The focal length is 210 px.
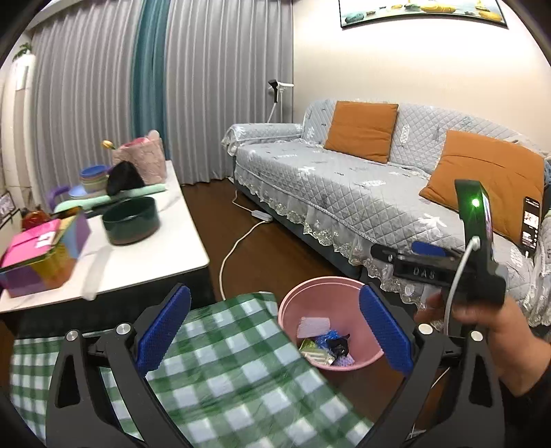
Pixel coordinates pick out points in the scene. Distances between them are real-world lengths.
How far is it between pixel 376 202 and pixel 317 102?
146.7 cm

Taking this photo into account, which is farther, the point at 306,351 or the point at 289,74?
the point at 289,74

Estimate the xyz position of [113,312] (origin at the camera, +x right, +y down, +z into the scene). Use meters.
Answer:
(-0.290, 0.157, 0.273)

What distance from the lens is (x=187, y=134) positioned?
1846mm

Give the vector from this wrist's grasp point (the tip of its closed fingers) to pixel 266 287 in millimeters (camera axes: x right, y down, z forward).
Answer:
(-38, 226, 723)

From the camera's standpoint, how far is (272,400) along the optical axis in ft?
0.723

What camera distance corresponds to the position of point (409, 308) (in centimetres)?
55.7

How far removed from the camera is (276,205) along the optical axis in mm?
1190

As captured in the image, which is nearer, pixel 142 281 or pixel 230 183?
pixel 142 281

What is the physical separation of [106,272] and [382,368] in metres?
0.782

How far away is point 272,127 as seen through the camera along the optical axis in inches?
67.89

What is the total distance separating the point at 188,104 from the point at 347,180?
1.775 meters

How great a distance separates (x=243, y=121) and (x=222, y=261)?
5.483ft

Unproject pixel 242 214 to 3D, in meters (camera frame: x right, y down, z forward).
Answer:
(-0.231, -0.068, 1.457)

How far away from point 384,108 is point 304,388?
1419 mm

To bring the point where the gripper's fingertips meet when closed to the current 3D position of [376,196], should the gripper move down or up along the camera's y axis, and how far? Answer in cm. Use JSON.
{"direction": "up", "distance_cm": 12.4}

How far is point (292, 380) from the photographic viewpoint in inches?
9.83

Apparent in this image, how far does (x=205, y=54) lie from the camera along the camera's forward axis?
1523 millimetres

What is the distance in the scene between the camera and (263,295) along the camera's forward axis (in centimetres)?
43.0

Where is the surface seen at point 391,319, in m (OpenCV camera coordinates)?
(0.050, 0.041, 0.075)

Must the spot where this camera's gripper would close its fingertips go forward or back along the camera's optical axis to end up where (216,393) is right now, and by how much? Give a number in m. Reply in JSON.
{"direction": "forward", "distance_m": 0.093}

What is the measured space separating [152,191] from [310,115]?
1609mm

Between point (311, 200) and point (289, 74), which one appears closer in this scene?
point (311, 200)

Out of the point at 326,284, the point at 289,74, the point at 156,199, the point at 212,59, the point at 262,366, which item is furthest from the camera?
the point at 289,74

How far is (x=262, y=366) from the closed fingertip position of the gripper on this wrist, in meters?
0.231

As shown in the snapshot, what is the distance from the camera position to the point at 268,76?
6.367 feet

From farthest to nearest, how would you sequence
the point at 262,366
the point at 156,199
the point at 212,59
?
the point at 212,59, the point at 156,199, the point at 262,366
